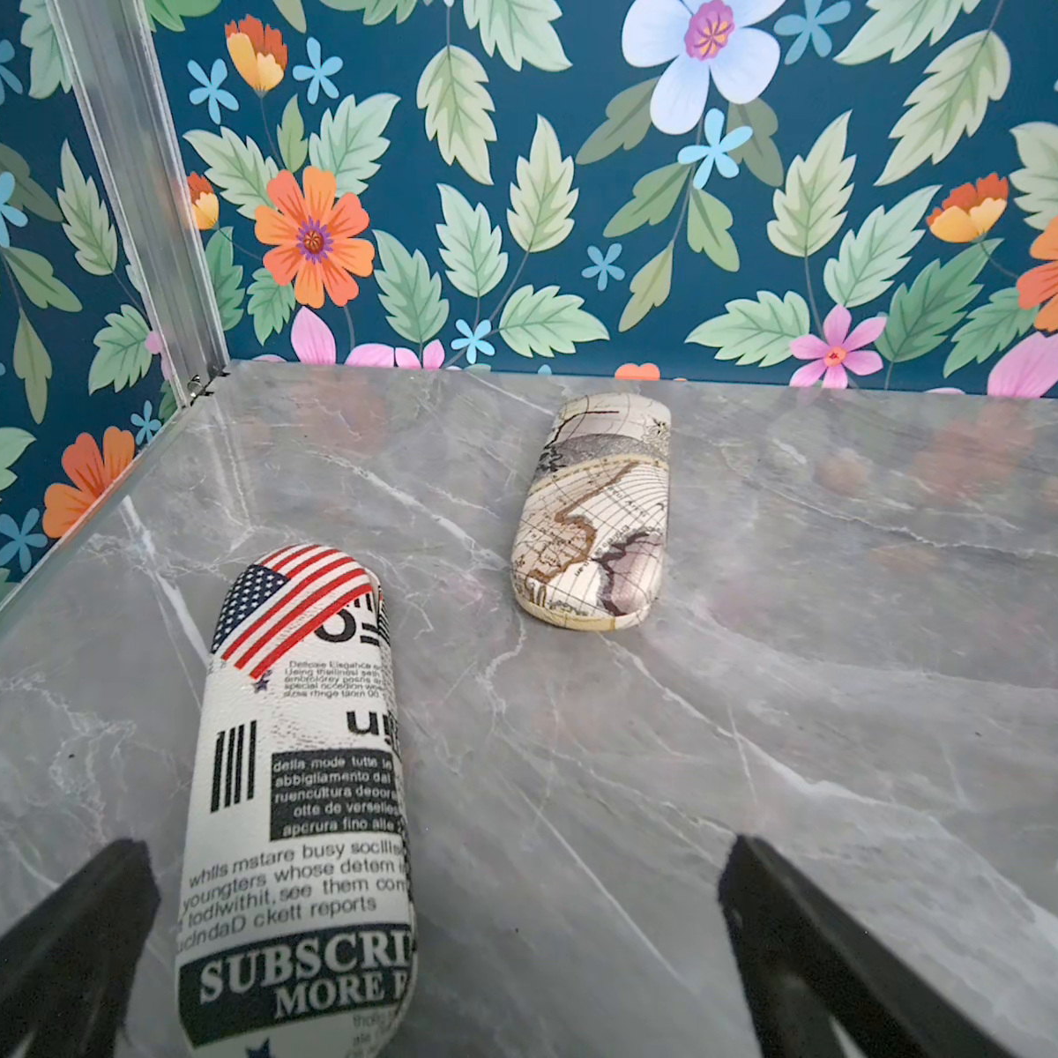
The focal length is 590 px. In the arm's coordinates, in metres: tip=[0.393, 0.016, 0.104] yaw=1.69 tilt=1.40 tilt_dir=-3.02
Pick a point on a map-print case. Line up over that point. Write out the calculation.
Map-print case: at (599, 512)
Spot straight below the gripper: (455, 1055)
Error right in the image ≈ 0.061 m
Error up in the image ≈ 0.150 m
Image right, in the arm's axes = (cos(yaw), sin(yaw)) = (cos(1.69), sin(1.69)) = (-0.119, 0.993)
Image up, in the arm's axes = (-sin(yaw), cos(yaw)) = (-0.993, -0.119)
Move = error right * image right + error up * image up = 0.061 * (-0.119, 0.993) + 0.150 * (-0.993, -0.119) = (-0.156, 0.043) m
Target = tip + move = (0.393, 0.016) + (-0.156, 0.043) = (0.237, 0.059) m
Length of the move = sqrt((-0.156)^2 + 0.043^2) = 0.162 m
Lined up to begin with (within 0.02 m)? 0.162 >= 0.02, so no
